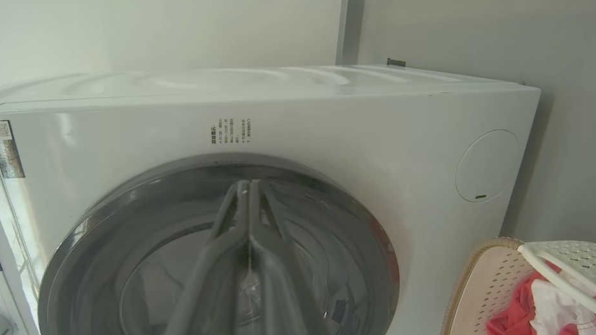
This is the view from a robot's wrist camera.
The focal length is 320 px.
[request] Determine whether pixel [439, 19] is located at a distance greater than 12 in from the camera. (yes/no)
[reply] yes
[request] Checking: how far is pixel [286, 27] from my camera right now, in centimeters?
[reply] 87.0
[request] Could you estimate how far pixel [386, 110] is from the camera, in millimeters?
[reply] 395
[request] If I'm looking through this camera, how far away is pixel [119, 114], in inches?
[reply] 12.7
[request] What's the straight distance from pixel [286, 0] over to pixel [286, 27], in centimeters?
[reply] 6.6
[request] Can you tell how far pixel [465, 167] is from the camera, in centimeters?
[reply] 44.6
